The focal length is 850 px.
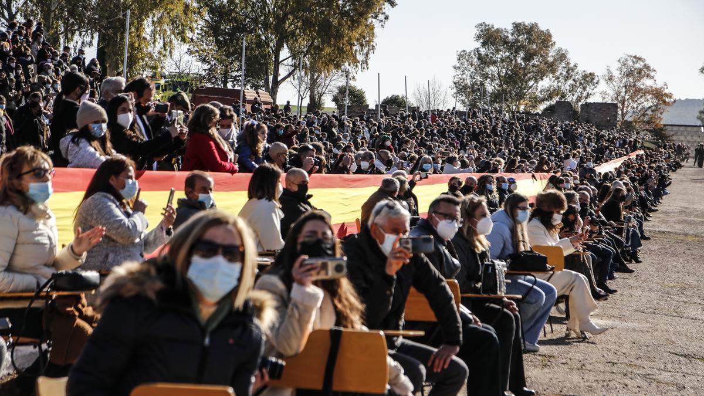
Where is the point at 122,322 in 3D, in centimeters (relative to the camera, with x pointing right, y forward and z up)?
(-82, 302, -44)

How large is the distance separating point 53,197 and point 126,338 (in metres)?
3.90

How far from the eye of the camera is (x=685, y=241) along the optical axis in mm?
24781

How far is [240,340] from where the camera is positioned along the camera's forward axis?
3258mm

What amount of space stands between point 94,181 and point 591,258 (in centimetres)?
987

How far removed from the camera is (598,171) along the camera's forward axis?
109 ft

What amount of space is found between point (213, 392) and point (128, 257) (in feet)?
9.08

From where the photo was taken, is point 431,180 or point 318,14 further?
point 318,14

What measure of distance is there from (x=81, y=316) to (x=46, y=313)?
0.90 feet

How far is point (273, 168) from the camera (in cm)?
729

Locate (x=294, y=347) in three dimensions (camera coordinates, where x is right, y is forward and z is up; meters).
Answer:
(-0.26, 3.86, -0.68)

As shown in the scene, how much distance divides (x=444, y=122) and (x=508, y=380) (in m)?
34.9

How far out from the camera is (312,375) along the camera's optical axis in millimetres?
4008

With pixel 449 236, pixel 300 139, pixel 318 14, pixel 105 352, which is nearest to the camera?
pixel 105 352

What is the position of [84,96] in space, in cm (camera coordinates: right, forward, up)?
(-251, 798, 95)

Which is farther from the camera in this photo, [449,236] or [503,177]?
[503,177]

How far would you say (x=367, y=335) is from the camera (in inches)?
158

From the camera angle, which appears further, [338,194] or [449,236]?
[338,194]

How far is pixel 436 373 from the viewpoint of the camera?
5414 millimetres

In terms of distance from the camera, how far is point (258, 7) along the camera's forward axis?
54.3 metres

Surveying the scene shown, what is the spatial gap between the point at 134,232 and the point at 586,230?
8.15m

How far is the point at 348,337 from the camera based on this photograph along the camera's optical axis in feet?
13.1

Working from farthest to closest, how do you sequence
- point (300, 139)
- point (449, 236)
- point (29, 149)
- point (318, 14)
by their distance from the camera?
1. point (318, 14)
2. point (300, 139)
3. point (449, 236)
4. point (29, 149)
